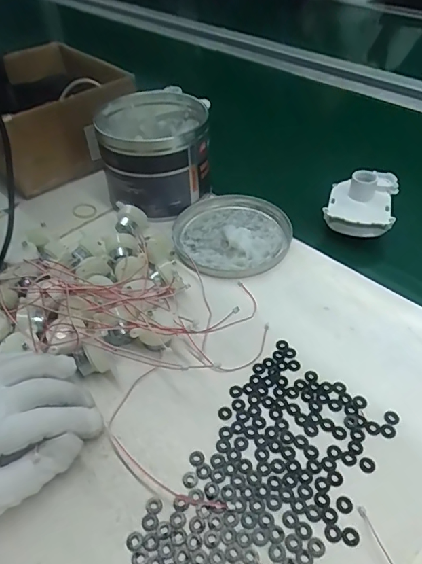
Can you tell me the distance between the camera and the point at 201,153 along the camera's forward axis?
489 mm

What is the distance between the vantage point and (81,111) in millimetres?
574

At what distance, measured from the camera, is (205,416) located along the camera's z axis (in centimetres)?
33.8

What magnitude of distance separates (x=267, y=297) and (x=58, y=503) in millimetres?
243

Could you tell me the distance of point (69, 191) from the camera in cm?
55.7

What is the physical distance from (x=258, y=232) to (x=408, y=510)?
0.987ft

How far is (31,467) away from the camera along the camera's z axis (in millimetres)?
285

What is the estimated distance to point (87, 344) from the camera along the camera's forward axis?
1.156 ft

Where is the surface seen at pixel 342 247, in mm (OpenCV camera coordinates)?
(284, -74, 945)

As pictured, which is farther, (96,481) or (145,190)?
(145,190)

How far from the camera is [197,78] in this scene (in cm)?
84.9

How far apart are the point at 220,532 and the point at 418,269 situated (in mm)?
771

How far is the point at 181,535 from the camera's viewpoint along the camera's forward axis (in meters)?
0.281

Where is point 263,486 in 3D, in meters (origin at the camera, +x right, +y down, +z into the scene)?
(0.036, 0.140, 0.301)

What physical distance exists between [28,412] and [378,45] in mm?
1630

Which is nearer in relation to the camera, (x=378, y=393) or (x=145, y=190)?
(x=378, y=393)

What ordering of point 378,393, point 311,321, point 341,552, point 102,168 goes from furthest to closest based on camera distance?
1. point 102,168
2. point 311,321
3. point 378,393
4. point 341,552

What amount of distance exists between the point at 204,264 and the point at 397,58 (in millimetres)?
1452

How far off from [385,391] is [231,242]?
0.214 m

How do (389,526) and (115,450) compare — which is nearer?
(389,526)

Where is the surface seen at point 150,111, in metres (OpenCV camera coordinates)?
(-0.076, -0.213, 0.549)

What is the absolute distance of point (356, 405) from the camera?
0.342 metres

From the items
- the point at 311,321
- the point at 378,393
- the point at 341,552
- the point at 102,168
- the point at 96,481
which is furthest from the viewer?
the point at 102,168
